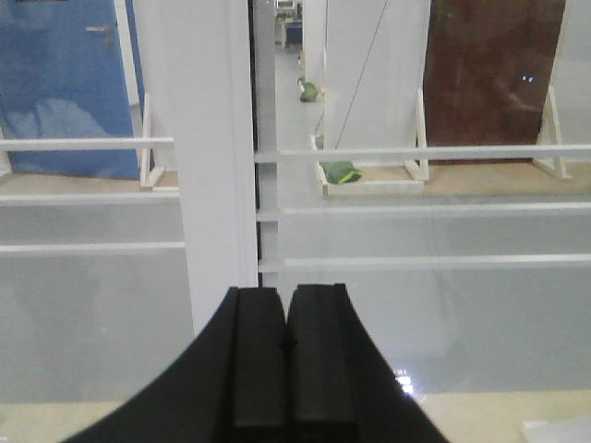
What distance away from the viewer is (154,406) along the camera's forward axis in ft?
0.23

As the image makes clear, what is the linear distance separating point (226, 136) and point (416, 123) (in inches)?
7.50

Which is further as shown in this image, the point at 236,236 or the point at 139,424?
the point at 236,236

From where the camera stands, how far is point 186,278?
52.6cm

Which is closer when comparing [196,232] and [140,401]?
[140,401]

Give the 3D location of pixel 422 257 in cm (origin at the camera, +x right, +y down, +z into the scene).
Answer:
(15.7, 6.6, 51.9)

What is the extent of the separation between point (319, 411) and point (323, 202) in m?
0.42

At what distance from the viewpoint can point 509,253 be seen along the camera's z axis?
519mm

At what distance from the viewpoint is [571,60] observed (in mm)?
443

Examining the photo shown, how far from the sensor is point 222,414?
0.230 ft

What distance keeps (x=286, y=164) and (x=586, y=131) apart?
30.6cm

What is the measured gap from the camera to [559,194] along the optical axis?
492 millimetres

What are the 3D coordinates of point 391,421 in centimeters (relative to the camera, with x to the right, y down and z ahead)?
(1.7, 3.4, 7.1)

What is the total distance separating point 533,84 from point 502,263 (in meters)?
0.20

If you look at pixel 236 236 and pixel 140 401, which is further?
pixel 236 236

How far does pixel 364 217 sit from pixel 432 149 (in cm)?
10.0

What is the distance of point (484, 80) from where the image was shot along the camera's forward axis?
1.454 ft

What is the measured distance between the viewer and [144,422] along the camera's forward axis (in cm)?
6.8

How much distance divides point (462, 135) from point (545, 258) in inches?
7.27

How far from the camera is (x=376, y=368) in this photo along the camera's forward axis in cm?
8.4

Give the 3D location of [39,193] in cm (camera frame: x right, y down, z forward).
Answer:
(-26.8, -0.7, 50.2)
